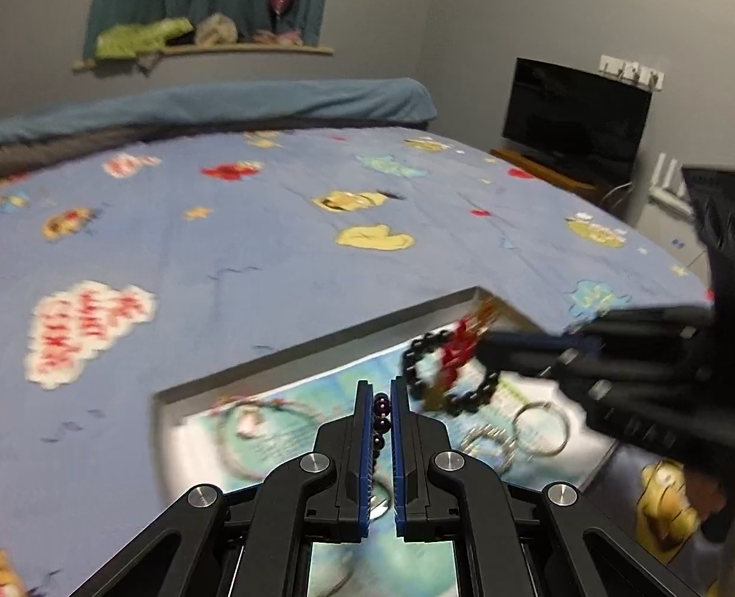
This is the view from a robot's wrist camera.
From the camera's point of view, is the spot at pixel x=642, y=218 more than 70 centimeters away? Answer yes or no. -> yes
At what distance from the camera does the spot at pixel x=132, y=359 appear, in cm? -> ~26.0 centimeters
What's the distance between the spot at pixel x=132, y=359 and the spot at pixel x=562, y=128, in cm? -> ~170.3 centimeters
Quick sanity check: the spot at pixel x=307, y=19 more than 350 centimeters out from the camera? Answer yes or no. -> no
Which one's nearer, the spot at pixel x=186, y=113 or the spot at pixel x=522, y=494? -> the spot at pixel x=522, y=494
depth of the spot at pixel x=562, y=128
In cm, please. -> ~131.9 centimeters
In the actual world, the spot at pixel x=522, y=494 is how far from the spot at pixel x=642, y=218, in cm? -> ~143.8 centimeters
